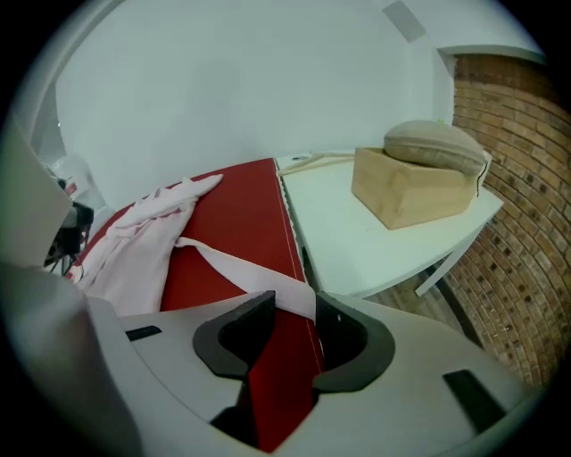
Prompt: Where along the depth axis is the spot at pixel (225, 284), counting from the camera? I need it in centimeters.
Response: The camera is 13cm from the spot at pixel (225, 284).

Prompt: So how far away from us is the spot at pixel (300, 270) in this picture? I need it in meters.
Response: Somewhere near 0.13m.

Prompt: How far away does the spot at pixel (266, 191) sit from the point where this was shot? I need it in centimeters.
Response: Somewhere near 28cm.

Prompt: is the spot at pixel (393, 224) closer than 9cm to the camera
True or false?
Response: false

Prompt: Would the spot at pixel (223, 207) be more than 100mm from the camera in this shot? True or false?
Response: true

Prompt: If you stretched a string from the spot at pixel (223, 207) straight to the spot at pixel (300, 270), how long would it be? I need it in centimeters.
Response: 20cm or so.

